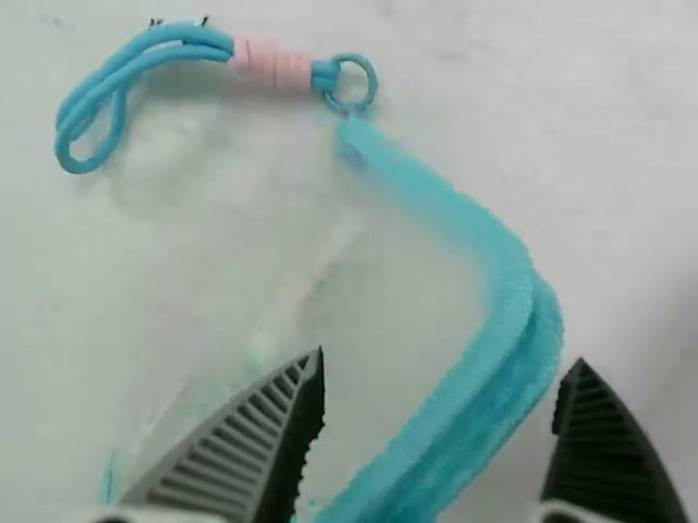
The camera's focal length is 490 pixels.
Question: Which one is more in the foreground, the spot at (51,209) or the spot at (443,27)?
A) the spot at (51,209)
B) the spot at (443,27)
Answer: B

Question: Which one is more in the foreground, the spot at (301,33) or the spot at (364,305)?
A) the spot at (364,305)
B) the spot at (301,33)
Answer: B

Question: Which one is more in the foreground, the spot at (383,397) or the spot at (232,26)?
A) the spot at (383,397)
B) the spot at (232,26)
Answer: B

